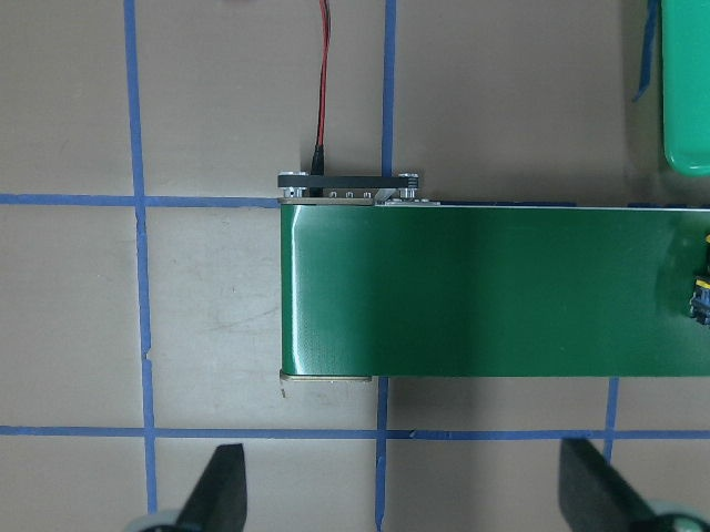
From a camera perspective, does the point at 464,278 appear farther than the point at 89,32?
No

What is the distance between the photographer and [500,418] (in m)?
0.536

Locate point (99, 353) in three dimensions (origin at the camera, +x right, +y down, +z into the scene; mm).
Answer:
(-261, 86, 518)

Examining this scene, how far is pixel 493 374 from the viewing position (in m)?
0.451

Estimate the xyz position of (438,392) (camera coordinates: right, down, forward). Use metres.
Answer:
(0.083, 0.129, 0.531)

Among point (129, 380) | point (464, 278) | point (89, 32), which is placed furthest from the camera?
point (129, 380)

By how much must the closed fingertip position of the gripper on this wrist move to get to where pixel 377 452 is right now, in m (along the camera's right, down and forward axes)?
(0.008, 0.136, 0.379)

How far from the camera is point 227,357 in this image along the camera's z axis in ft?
1.710

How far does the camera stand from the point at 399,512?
1.803 feet

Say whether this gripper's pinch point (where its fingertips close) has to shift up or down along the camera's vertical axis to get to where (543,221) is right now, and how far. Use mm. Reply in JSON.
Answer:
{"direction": "up", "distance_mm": 97}

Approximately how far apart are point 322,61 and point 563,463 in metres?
0.430

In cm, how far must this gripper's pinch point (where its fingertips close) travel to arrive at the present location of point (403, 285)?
28.6

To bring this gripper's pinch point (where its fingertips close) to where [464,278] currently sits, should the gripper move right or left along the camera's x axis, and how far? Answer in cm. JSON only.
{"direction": "right", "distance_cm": 7.9}

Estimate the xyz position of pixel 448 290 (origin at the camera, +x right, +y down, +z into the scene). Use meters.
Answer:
(0.078, 0.020, 0.443)

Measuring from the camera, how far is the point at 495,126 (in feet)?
1.618

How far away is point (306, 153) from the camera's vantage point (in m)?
0.493

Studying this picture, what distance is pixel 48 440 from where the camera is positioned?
53.0 centimetres

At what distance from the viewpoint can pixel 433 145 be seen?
494mm

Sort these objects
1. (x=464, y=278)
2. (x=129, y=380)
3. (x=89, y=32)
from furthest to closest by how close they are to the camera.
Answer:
(x=129, y=380) > (x=89, y=32) > (x=464, y=278)

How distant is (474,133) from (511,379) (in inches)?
9.91

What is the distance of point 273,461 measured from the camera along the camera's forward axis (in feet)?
1.768

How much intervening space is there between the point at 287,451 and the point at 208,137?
32.7cm

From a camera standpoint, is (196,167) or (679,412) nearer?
(196,167)

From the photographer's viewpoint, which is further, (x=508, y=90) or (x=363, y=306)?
(x=508, y=90)

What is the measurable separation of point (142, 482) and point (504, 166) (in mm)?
492

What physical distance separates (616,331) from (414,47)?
1.039ft

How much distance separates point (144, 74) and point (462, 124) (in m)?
0.302
